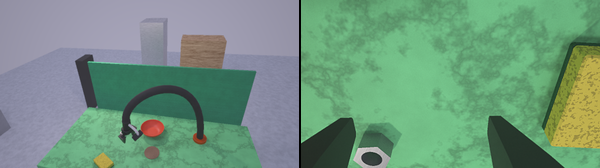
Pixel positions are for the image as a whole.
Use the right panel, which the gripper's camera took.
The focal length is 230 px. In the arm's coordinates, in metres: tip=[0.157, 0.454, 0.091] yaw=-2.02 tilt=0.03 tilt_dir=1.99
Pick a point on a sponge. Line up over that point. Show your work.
Sponge: at (598, 95)
Where the gripper would land: (431, 36)
Error right in the image ~ 0.152 m
Error up in the image ~ -0.046 m
Image right, in the arm's axes = (cos(yaw), sin(yaw)) = (cos(-2.02), sin(-2.02)) = (-0.434, -0.901)
Image up, in the arm's axes = (-sin(yaw), cos(yaw)) = (0.901, -0.434)
Move = error right * image right + error up * image up = 0.152 * (-0.434, -0.901) + (-0.046) * (0.901, -0.434) = (-0.107, -0.117) m
Goal = tip + move = (0.157, 0.454) + (-0.107, -0.117) = (0.050, 0.337) m
Distance to move = sqrt((-0.107)**2 + (-0.117)**2) = 0.159 m
Lined up to begin with (within 0.02 m)? 0.159 >= 0.02, so no
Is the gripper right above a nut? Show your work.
Nut: at (377, 146)
Where the gripper would land: (431, 36)
Error right in the image ~ -0.062 m
Error up in the image ~ -0.124 m
Image right, in the arm's axes = (cos(yaw), sin(yaw)) = (cos(-2.02), sin(-2.02)) = (-0.434, -0.901)
Image up, in the arm's axes = (-sin(yaw), cos(yaw)) = (0.901, -0.434)
Move = error right * image right + error up * image up = -0.062 * (-0.434, -0.901) + (-0.124) * (0.901, -0.434) = (-0.085, 0.110) m
Goal = tip + move = (0.157, 0.454) + (-0.085, 0.110) = (0.072, 0.564) m
Distance to move = sqrt((-0.085)**2 + 0.110**2) = 0.139 m
Lined up (within 0.02 m)? 0.139 >= 0.02, so no
